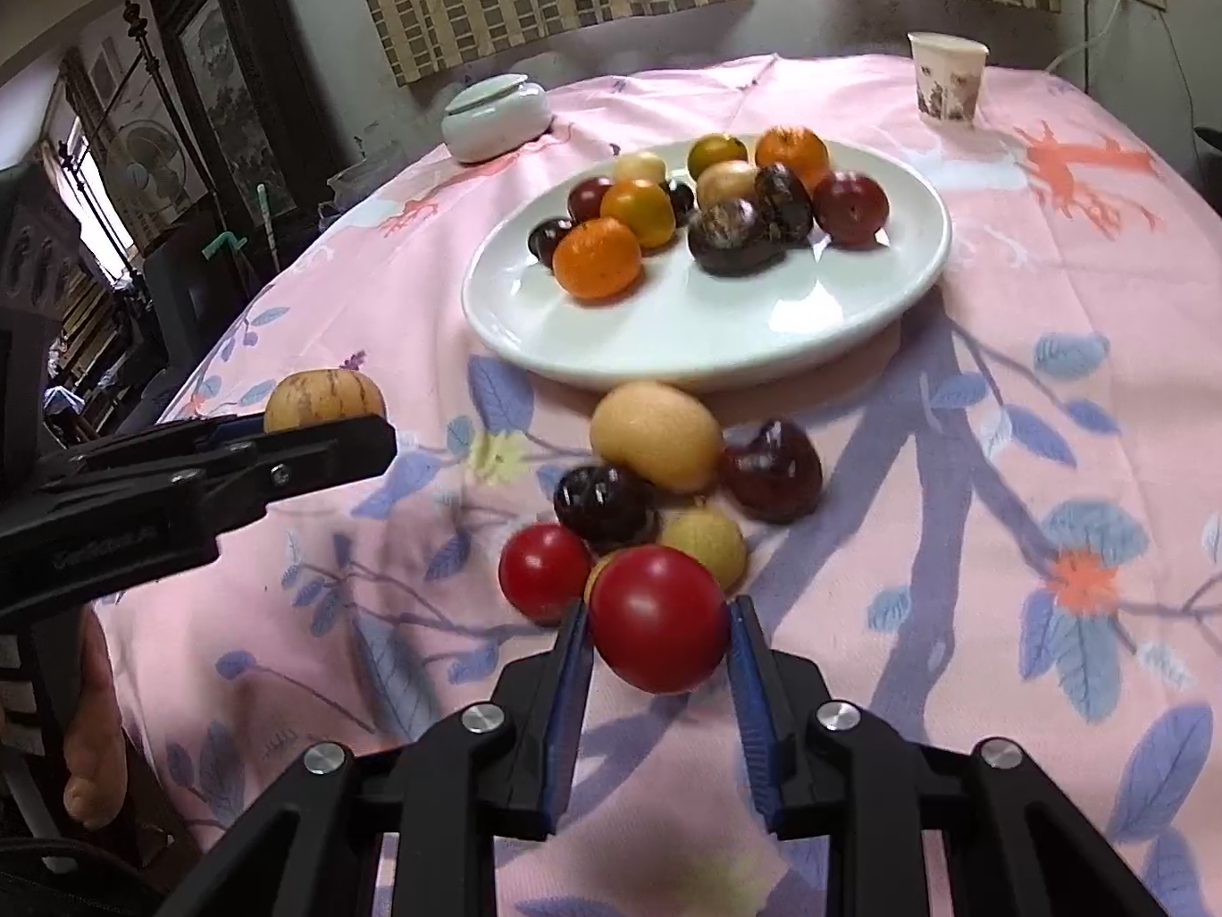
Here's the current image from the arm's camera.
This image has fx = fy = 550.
As a shutter curtain closes across the frame starting from the right, which is hidden last, the paper cup or the red tomato near <657, 607>?
The red tomato
If the camera faces along -z, as in OpenGL, which would have the smaller z coordinate, the red tomato near <657, 607> or the paper cup?
The paper cup
When passing the red tomato near <657, 607> over to the large tan fruit near <310, 397>, does the object travel leftward in the photo?
Yes
If every pixel's x is replaced by the image width minus x, which side of the paper cup does the large tan fruit near <310, 397> land on, right or left?
Right
In a top-to-bottom list of what's in the photo, would the paper cup be placed ahead of the red tomato near <657, 607>?
Yes
